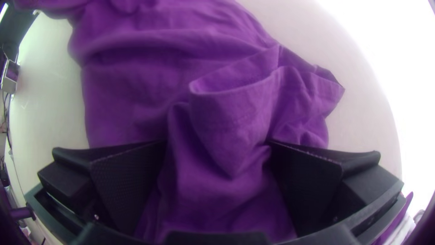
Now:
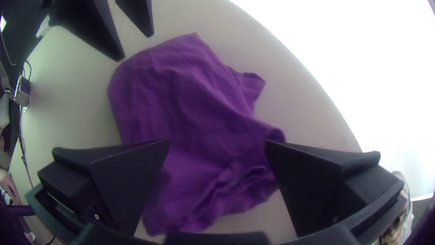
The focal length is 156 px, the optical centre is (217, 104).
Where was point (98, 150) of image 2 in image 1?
on the gripper
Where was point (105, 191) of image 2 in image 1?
on the gripper
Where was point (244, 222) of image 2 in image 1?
out of view
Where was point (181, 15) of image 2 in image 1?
out of view
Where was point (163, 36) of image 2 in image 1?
out of view
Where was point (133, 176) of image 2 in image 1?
on the gripper
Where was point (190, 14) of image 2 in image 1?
out of view
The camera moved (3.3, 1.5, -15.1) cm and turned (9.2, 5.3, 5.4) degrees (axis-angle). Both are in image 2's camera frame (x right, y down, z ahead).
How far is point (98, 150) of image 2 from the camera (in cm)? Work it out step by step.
Same point in image 1: it moves with the camera, so can't triangulate
Depth by eye ≈ 4.8 cm
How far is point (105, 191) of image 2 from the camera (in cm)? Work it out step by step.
Same point in image 1: it moves with the camera, so can't triangulate
Depth by eye ≈ 4.0 cm
